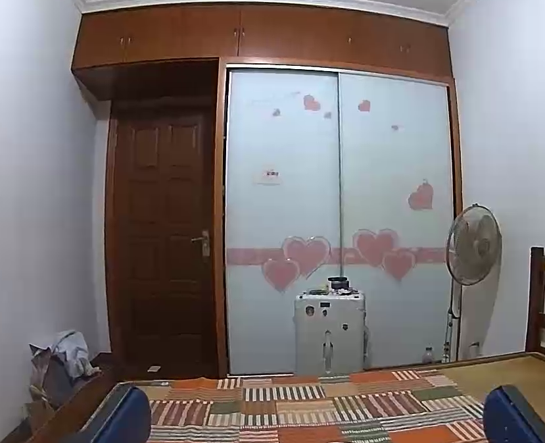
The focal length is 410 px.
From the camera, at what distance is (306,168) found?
246.0 cm

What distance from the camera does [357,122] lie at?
98.16 inches

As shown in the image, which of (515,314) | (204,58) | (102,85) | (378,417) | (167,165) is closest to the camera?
(378,417)

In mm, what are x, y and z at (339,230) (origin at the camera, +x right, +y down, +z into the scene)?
(406, 54, 2440)

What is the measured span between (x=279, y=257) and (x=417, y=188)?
0.99 m

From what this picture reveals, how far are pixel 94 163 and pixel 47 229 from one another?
961 mm

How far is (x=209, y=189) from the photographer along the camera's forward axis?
3.00 meters

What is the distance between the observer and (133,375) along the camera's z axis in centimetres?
268.9

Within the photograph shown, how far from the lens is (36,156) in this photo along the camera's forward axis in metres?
1.99

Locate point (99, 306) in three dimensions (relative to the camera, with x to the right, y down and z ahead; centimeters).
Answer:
(-135.6, 61.5, 289.2)

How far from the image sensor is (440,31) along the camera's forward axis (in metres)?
2.57

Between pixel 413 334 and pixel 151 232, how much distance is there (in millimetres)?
2000

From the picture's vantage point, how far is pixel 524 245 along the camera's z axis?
1.80m

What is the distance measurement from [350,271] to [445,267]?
64.7cm

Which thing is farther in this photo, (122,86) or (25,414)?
(122,86)

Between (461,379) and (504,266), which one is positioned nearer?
(461,379)

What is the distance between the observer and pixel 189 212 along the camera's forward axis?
2986mm

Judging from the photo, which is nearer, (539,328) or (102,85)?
(539,328)

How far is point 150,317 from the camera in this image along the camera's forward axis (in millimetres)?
2918

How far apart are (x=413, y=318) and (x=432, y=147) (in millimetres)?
1135

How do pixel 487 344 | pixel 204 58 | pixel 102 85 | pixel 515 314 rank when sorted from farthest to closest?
pixel 102 85 → pixel 204 58 → pixel 487 344 → pixel 515 314

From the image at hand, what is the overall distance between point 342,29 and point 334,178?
3.458ft

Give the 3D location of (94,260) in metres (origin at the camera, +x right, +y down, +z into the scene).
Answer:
(-1.380, 0.263, 2.914)
